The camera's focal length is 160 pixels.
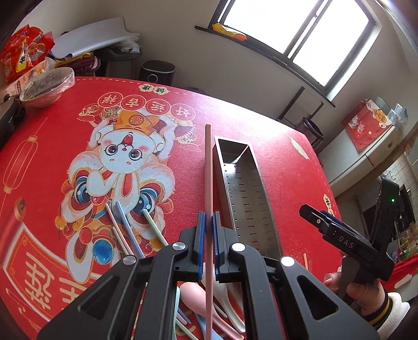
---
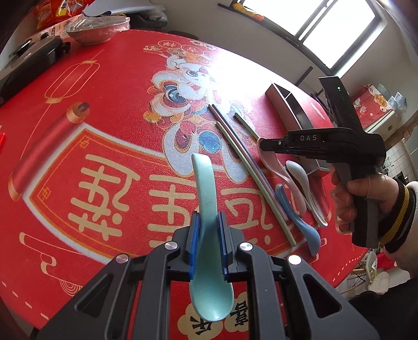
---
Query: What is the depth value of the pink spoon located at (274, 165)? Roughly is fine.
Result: I'd estimate 25 cm.
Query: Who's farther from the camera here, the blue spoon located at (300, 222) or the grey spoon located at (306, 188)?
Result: The grey spoon is farther.
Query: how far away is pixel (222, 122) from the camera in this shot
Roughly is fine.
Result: Estimated at 25 cm.
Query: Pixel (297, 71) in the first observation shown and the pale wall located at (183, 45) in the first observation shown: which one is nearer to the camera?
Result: The pale wall located at (183, 45) in the first observation shown is closest.
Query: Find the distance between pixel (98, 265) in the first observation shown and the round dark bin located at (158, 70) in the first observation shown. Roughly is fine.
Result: They're about 105 cm apart.
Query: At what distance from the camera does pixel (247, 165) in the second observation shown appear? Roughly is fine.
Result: Roughly 23 cm.
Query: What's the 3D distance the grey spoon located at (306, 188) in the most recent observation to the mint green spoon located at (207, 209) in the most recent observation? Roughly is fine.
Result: Around 22 cm.
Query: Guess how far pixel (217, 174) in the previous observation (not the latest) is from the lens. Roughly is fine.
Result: Close to 33 cm.
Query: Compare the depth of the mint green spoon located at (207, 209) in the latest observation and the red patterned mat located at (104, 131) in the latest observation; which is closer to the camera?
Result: the mint green spoon
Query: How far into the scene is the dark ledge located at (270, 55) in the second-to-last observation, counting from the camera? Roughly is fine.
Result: 94 cm from the camera.
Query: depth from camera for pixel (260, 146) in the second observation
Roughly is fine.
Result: I'd estimate 24 cm.
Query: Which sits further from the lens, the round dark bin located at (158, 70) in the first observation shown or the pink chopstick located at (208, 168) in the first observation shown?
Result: The round dark bin is deeper.
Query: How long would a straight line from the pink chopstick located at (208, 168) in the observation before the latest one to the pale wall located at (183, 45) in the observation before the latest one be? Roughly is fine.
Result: They're about 117 cm apart.
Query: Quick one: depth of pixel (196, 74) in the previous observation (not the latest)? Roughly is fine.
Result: That's 106 cm.
